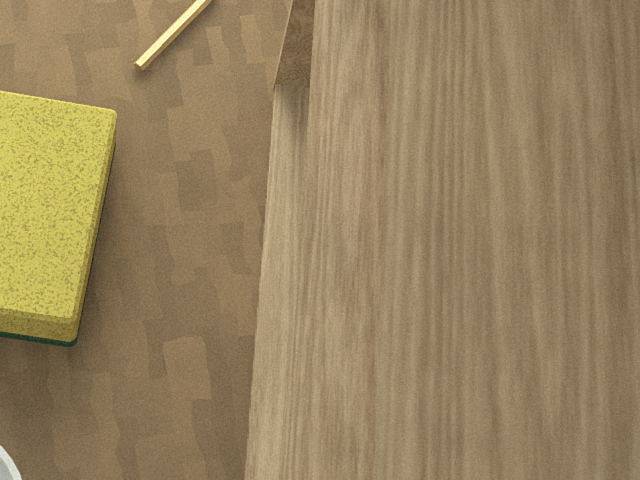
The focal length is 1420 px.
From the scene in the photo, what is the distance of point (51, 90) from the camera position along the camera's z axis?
2.370 feet

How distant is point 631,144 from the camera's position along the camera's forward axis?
33.2cm

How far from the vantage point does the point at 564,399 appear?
300 millimetres

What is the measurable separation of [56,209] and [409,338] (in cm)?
38.6

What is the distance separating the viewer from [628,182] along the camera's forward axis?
327 millimetres

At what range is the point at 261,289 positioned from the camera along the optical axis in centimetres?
68.3

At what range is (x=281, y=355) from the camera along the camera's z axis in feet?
2.20

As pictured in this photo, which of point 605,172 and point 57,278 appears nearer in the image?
point 605,172

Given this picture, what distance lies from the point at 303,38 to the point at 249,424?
19.2 centimetres

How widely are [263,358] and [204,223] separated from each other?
0.08m

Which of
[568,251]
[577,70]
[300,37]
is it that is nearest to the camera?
[568,251]

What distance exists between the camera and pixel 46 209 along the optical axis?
2.158 feet

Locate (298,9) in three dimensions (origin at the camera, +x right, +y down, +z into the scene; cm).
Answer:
(-1.0, -11.0, 67.7)

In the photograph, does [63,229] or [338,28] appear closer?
[338,28]

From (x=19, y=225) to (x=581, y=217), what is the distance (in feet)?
1.27

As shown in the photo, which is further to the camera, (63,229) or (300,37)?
(300,37)

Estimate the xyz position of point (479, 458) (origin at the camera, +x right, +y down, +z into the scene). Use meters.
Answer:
(0.033, 0.045, 0.292)

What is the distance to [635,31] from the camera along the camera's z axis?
34.7cm

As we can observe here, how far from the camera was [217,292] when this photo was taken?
0.69 metres

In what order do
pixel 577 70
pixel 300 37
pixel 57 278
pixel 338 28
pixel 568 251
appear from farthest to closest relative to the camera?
pixel 300 37
pixel 57 278
pixel 338 28
pixel 577 70
pixel 568 251

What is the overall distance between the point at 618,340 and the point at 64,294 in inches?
14.88

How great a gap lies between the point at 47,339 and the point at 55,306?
0.087ft

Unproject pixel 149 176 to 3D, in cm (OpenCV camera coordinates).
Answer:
(-8.5, -3.2, 70.9)
